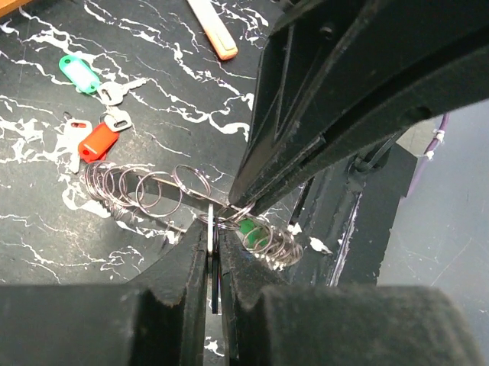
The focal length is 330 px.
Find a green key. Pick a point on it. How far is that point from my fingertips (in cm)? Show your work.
Where the fingertips would meet: at (212, 225), depth ≈ 14.9 cm
Green key: at (74, 68), depth ≈ 33.2 cm
Ahead = object depth - fingertip depth = 33.2 - 14.9 = 18.3 cm
Right of the fingertips ≈ -14.3 cm
Down from the fingertips ≈ -13.7 cm
Straight-line distance = √(ahead² + right² + down²) = √(18.3² + (-14.3)² + (-13.7)²) = 27.0 cm
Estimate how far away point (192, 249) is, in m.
0.103
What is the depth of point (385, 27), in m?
0.083
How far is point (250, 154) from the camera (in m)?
0.151
